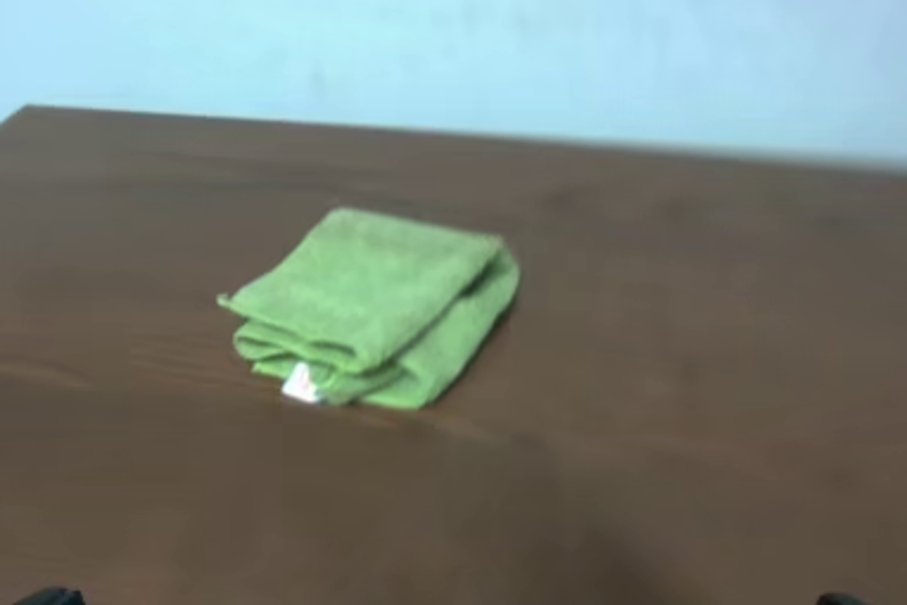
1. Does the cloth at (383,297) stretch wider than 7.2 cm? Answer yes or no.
yes
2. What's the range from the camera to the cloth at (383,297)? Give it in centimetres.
45.4 cm.
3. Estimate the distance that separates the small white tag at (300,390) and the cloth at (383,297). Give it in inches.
Looks like 2.9 in.
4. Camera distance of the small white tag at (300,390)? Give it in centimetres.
About 43.7 cm.
